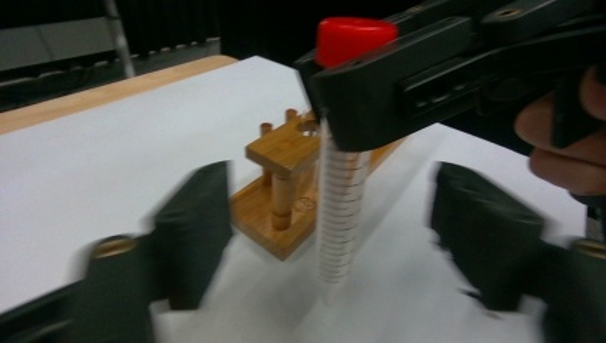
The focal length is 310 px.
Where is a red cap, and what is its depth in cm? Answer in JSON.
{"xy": [350, 36], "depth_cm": 7.1}
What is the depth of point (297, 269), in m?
0.22
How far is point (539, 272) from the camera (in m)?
0.08
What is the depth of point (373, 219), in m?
0.27
